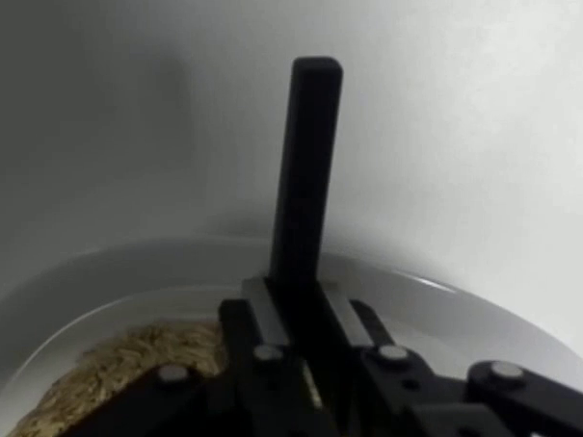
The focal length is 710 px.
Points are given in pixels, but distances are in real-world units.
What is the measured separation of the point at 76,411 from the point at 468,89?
151 mm

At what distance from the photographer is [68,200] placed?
0.203 meters

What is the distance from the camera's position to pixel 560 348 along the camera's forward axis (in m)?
0.244

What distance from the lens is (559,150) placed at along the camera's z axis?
8.84 inches

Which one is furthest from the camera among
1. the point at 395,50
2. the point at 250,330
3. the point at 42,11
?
the point at 395,50

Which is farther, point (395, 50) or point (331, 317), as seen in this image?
point (395, 50)

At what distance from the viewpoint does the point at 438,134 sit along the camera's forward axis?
217mm

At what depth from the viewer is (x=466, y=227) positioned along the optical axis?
22.8cm

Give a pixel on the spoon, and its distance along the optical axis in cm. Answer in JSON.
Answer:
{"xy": [307, 167], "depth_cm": 16.1}

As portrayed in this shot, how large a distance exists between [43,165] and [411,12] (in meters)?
0.113

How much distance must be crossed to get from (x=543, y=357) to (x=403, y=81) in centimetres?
10.1

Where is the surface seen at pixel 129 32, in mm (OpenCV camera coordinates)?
(-45, -52, 192)

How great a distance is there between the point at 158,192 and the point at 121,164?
0.014 meters

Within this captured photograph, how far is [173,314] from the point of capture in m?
0.209

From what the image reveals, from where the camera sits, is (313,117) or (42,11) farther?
(42,11)

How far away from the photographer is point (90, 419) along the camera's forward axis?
0.341 feet

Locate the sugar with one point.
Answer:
(126, 369)

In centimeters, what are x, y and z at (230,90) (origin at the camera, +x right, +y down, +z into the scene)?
(-1.8, -3.6, 20.2)

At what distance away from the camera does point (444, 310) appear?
0.739 ft
